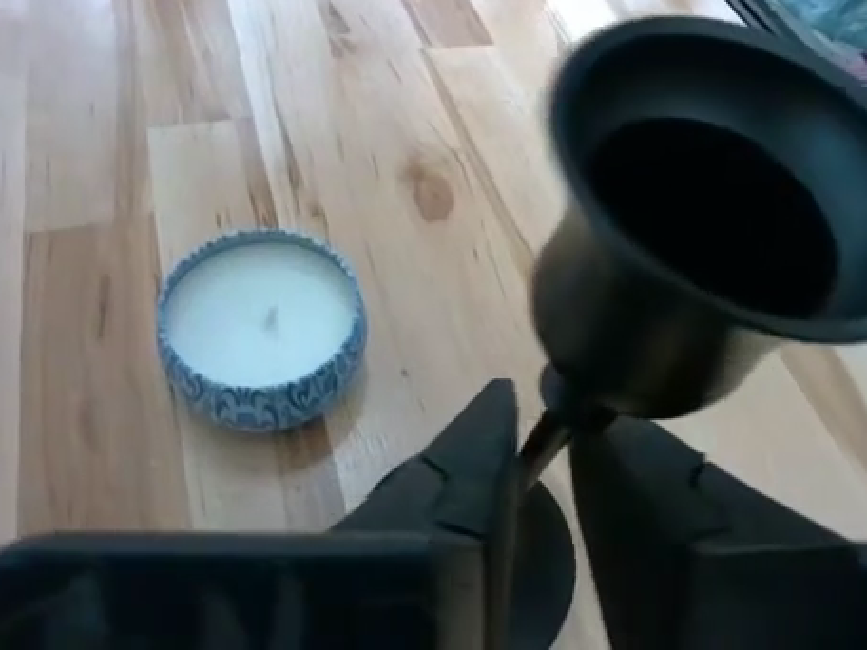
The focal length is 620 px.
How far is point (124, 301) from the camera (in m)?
0.217
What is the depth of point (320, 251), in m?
0.207
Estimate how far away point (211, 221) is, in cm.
24.2
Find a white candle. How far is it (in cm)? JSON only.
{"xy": [263, 306], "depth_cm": 19.4}
